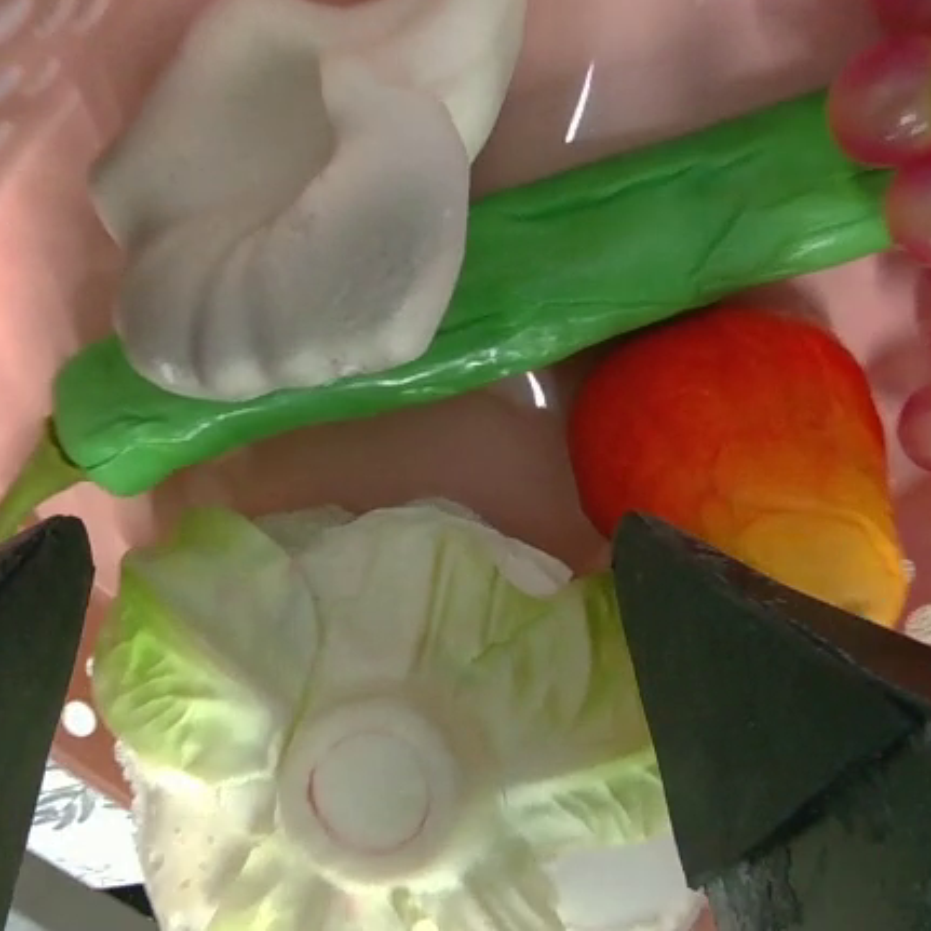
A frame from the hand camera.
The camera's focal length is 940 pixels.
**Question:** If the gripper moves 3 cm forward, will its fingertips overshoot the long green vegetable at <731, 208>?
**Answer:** no

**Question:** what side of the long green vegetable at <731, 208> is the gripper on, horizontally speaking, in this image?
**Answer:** left

